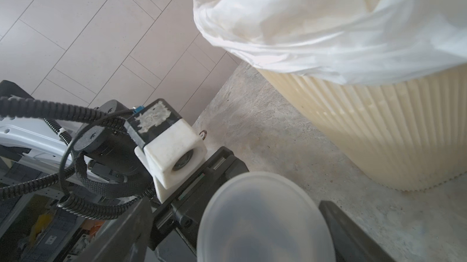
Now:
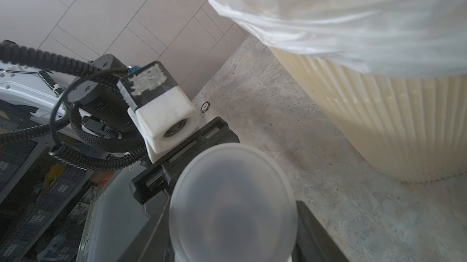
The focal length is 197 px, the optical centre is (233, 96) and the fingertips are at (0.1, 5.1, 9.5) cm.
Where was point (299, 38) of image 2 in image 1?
[284, 59]
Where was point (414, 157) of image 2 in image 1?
[407, 163]
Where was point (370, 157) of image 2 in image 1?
[368, 169]
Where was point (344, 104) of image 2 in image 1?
[332, 116]
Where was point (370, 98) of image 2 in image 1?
[354, 108]
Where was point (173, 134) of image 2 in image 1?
[181, 167]
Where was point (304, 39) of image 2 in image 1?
[287, 60]
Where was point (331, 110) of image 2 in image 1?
[322, 124]
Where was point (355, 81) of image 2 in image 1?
[337, 93]
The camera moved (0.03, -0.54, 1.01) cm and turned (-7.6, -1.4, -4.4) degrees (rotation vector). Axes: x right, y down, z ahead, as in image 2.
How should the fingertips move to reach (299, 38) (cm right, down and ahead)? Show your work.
In image 1: (284, 59)
Lens distortion: small
Without the rotation = (284, 59) rotated by (7.6, 1.4, 4.4) degrees = (295, 35)
Disparity in x = 295 - 299 = -4 px, too small to triangulate
Depth by eye ≈ 7.9 cm
Right of the camera = (x - centre x) · depth / focal length = (299 - 233) · 7.9 / 197 = 2.6 cm
Down from the camera = (y - centre y) · depth / focal length = (38 - 96) · 7.9 / 197 = -2.3 cm
From the fingertips = (right, down, depth) - fingertips = (2.6, -2.3, 7.9) - (0.1, 5.1, 9.5) = (2.5, -7.4, -1.6) cm
If I closed now, would that point be between the fingertips? no
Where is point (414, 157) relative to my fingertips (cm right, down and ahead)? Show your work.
In image 1: (407, 163)
Lens distortion: small, but non-square pixels can throw off triangulation
Depth by eye ≈ 17.2 cm
Right of the camera ≈ 15.9 cm
Down from the camera ≈ 4.9 cm
From the fingertips = (right, down, depth) - fingertips = (15.9, 4.9, 17.2) - (0.1, 5.1, 9.5) = (15.8, -0.2, 7.7) cm
If I closed now, would that point be between the fingertips? no
